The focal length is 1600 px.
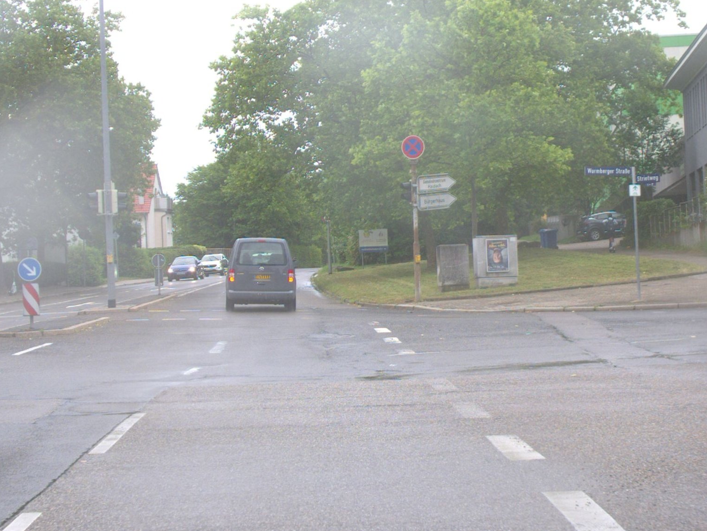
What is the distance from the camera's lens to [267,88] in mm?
61656

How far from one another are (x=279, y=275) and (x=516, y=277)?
7.79 meters

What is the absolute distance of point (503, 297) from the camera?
136ft

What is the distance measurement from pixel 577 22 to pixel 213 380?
2293 inches

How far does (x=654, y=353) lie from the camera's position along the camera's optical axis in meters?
22.6

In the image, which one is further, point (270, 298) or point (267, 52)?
point (267, 52)

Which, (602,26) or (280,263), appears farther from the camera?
(602,26)

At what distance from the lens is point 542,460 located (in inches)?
451

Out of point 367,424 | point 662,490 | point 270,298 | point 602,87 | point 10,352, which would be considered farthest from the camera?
point 602,87

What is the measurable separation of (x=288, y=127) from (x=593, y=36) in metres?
17.0

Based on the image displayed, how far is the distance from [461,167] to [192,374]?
2844 centimetres

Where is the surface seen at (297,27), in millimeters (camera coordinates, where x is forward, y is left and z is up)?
(59829, 2099, 8854)

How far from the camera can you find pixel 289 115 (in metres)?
61.6

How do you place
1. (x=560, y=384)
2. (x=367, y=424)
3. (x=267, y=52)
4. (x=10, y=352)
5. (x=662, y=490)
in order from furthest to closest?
(x=267, y=52)
(x=10, y=352)
(x=560, y=384)
(x=367, y=424)
(x=662, y=490)

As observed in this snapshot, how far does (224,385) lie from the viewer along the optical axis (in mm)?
19236

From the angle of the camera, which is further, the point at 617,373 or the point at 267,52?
the point at 267,52

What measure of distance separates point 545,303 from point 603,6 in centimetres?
4082

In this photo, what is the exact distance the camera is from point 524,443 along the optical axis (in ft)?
41.1

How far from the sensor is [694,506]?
935cm

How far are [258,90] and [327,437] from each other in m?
48.7

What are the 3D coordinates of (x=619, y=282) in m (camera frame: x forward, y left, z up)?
(42.61, -7.10, -0.46)

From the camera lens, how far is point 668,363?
2061cm

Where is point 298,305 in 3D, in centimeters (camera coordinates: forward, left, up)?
(3933, 135, -99)
